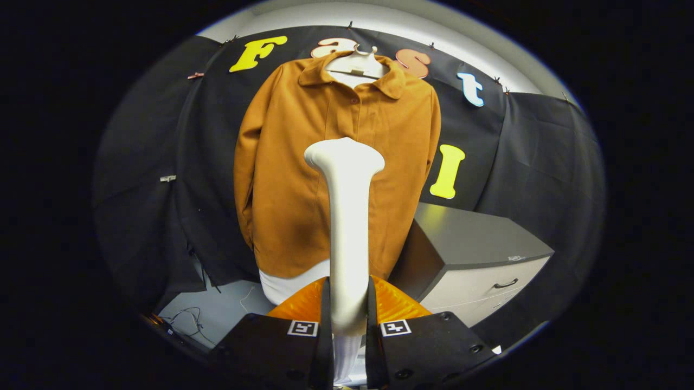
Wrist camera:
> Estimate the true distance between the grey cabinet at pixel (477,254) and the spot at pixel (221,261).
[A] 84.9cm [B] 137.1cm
[B]
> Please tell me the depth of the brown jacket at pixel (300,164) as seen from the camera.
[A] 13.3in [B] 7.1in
[A]
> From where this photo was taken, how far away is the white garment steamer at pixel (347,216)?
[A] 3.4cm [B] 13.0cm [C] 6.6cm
[B]
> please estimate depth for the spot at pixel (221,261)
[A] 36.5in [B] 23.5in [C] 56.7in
[A]
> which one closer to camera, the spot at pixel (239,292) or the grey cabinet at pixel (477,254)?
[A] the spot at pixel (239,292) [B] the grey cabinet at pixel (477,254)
[B]
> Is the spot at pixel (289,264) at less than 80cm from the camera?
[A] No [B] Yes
[B]
